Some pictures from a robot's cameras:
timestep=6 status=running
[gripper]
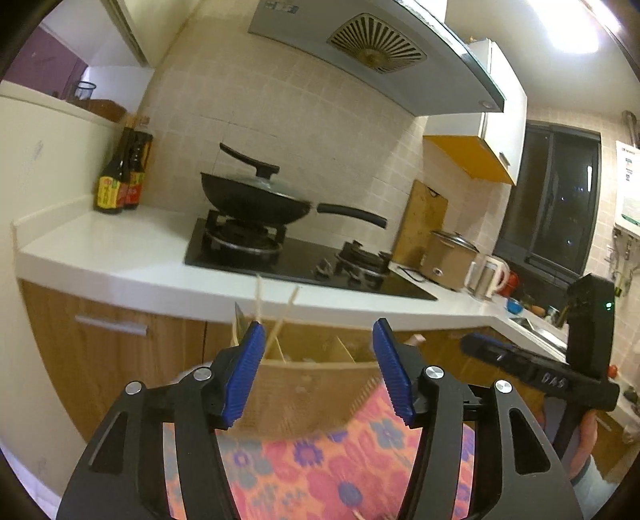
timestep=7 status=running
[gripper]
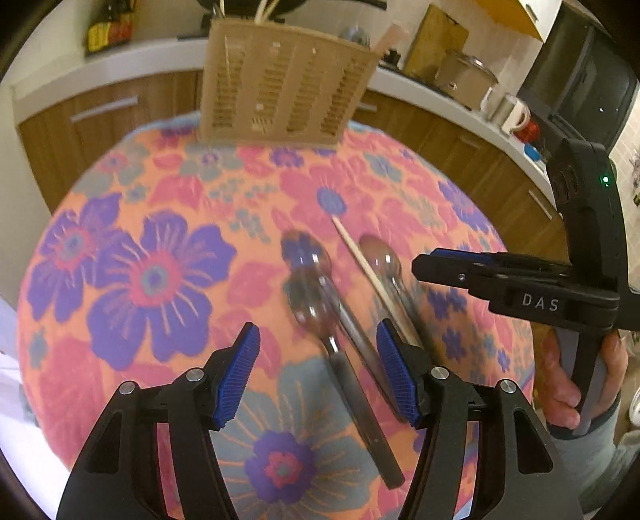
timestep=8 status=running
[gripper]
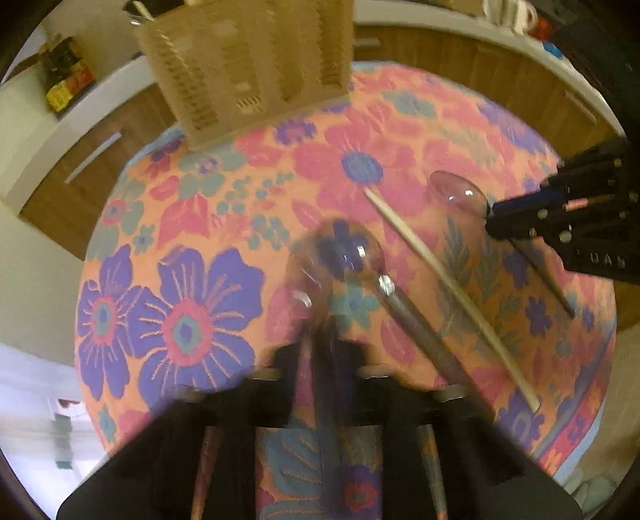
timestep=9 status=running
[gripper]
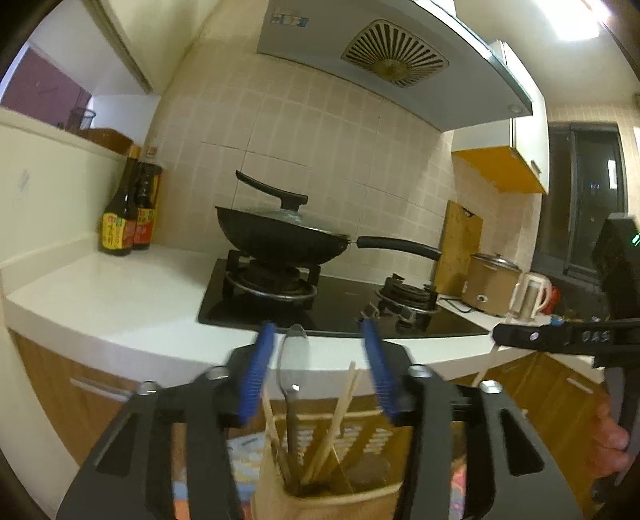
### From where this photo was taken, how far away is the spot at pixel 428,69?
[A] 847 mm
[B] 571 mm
[B]

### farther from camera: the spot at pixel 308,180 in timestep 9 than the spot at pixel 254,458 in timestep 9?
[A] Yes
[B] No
[A]

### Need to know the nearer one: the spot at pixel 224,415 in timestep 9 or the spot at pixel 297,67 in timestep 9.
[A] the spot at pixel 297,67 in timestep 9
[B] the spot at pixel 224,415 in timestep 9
[B]

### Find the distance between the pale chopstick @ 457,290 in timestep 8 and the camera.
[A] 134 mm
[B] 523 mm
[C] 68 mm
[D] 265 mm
[A]

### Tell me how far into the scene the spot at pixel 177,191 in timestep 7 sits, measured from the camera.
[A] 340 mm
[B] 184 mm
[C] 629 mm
[B]

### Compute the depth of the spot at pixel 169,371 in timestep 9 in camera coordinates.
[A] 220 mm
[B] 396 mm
[A]

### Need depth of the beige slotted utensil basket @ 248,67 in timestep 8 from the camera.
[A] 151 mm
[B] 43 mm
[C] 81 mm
[A]

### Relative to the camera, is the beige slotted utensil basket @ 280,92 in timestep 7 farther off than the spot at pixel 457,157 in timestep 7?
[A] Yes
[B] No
[B]

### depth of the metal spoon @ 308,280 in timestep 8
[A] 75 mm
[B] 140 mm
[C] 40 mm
[B]

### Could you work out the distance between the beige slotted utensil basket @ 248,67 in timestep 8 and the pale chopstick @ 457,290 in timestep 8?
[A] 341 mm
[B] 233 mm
[B]

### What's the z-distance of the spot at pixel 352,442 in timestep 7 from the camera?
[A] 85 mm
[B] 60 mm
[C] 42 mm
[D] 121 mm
[D]

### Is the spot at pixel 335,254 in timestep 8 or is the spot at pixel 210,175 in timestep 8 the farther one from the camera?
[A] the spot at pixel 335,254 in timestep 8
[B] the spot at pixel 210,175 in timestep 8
[B]

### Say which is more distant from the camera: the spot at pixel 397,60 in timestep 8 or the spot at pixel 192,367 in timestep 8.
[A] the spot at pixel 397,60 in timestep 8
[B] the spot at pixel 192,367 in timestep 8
[A]

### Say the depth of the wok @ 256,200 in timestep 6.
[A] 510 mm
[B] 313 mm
[A]

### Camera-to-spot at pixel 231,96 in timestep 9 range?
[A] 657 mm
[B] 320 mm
[A]

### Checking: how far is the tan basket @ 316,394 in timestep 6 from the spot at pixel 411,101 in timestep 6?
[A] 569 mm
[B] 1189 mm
[B]

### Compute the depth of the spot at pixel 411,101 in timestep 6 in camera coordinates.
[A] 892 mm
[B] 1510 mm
[A]

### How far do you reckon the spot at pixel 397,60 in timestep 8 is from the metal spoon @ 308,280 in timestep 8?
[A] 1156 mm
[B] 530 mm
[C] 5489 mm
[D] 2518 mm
[B]

